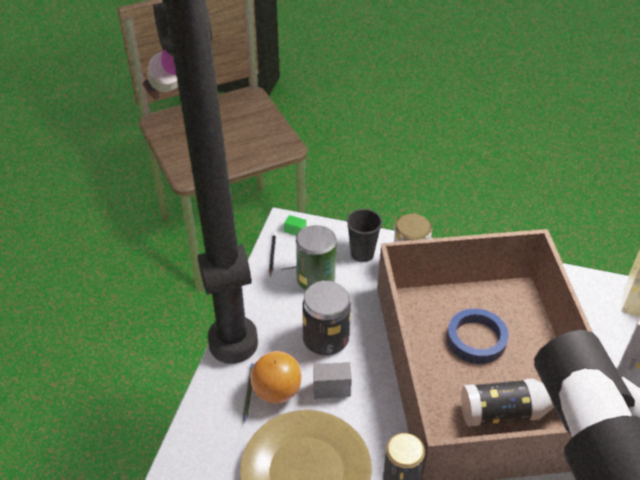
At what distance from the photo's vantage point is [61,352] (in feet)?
8.232

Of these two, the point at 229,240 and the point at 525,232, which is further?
the point at 525,232

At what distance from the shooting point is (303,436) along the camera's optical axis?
1254 millimetres

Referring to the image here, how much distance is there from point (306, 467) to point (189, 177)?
4.425 ft

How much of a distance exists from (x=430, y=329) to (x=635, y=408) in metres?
0.556

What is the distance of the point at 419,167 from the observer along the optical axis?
3.144 m

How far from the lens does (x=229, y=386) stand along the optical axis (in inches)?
52.19

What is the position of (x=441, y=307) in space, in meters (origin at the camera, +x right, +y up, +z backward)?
(0.220, -0.122, -1.442)

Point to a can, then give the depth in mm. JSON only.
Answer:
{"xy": [315, 255], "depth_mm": 1395}

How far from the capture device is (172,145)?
250.6cm

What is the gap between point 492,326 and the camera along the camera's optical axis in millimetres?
1401

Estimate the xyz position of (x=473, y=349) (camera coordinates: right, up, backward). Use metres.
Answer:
(0.259, -0.185, -1.346)

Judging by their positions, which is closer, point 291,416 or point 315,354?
point 291,416

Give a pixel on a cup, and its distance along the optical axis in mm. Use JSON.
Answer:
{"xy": [363, 241], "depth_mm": 1472}

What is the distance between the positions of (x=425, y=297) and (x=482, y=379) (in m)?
0.196

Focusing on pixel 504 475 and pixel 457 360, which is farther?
pixel 457 360

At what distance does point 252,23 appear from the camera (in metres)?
2.542

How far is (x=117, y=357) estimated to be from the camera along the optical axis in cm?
249.6

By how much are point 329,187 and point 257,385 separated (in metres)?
1.853
